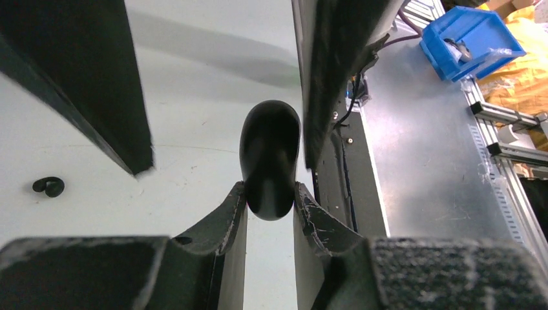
<question>Hey, which is nearer the camera, the surface at [408, 86] or the surface at [188, 149]?
[A] the surface at [408, 86] [B] the surface at [188, 149]</question>
<answer>B</answer>
<question>Depth ordering question: the surface at [109, 170] in front of the surface at [157, 283] relative to the camera?
[A] No [B] Yes</question>
<answer>A</answer>
<question>Which has the lower depth value, the surface at [250, 138] or the surface at [413, 131]?
[A] the surface at [250, 138] [B] the surface at [413, 131]</question>
<answer>A</answer>
<question>I'd like the distance from the camera to the surface at [220, 60].
[A] 18.4 inches [B] 12.7 inches [C] 26.7 inches</question>
<answer>A</answer>
